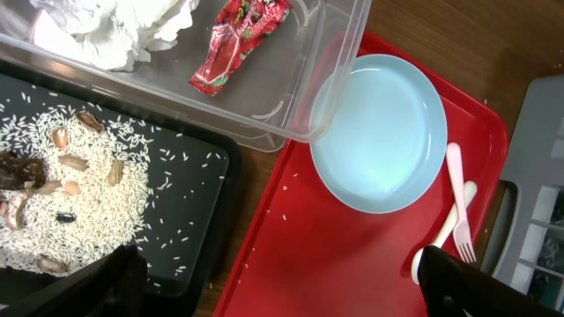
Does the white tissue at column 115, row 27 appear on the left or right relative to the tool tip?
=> That's left.
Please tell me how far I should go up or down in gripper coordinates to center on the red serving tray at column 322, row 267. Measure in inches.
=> Move the gripper 7.5 inches down.
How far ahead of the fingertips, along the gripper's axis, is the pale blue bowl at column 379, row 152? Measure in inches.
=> Looks like 9.8 inches.
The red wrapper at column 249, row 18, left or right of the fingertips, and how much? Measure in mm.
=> I'd say 33 millimeters left.
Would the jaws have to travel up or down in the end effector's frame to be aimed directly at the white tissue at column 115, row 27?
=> It's up.
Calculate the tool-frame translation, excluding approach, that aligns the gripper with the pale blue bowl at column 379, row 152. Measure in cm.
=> You'd move 11.9 centimeters right and 7.5 centimeters down.
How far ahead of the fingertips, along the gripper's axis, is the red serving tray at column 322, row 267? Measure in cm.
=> The red serving tray at column 322, row 267 is 17.7 centimeters ahead.
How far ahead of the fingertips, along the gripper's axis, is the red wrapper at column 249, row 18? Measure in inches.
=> I'd say 10.0 inches.
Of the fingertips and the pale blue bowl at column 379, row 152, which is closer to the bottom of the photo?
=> The fingertips are nearer the bottom of the photo than the pale blue bowl at column 379, row 152.
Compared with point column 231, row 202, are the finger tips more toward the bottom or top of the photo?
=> The finger tips are closer to the bottom edge than point column 231, row 202.
